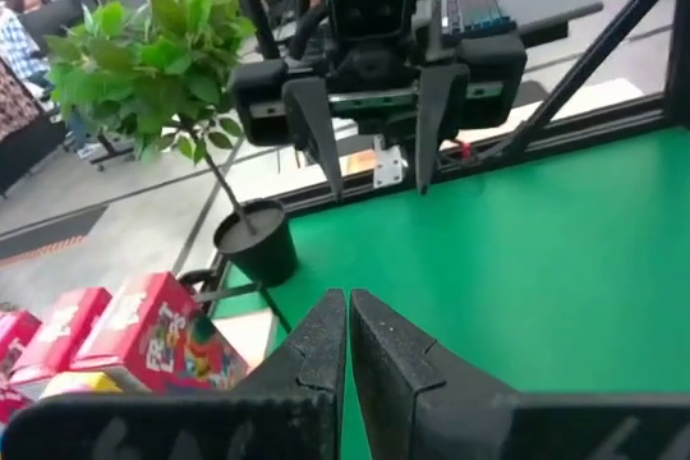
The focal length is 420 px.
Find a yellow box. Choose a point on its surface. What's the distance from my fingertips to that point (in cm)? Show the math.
Where the fingertips would meet: pixel (347, 306), depth ≈ 11.0 cm
Yellow box: pixel (70, 382), depth ≈ 22.3 cm
Forward = object depth - fingertip depth = 22.3 - 11.0 = 11.3 cm
Right of the fingertips ≈ -13.9 cm
Down from the fingertips ≈ 6.2 cm
Straight-line distance = sqrt(forward^2 + right^2 + down^2) = sqrt(11.3^2 + (-13.9)^2 + 6.2^2) = 19.0 cm
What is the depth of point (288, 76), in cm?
27.0
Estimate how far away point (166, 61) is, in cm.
38.5
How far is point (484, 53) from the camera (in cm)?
24.9
